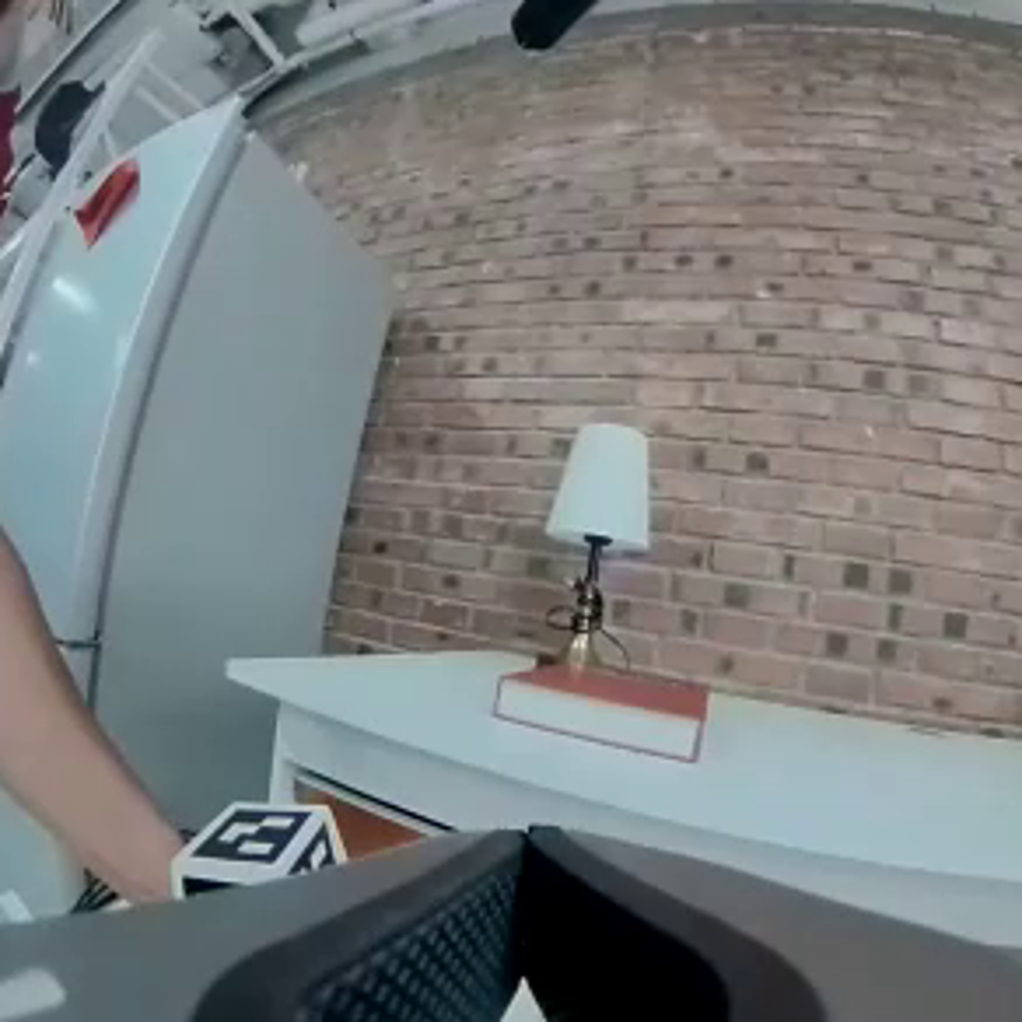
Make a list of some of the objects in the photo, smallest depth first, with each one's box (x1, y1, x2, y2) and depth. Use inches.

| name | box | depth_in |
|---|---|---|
| red book | [494, 665, 710, 763] | 16.0 |
| white table lamp | [546, 424, 651, 668] | 30.2 |

